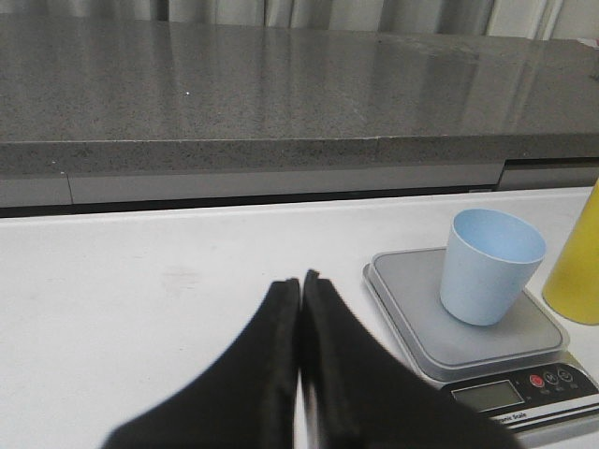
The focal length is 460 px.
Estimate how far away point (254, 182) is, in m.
0.597
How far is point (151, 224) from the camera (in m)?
0.551
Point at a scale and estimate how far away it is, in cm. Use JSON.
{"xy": [510, 369], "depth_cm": 38.6}
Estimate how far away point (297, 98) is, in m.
0.678
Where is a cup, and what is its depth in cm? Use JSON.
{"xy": [496, 270], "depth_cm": 36.0}
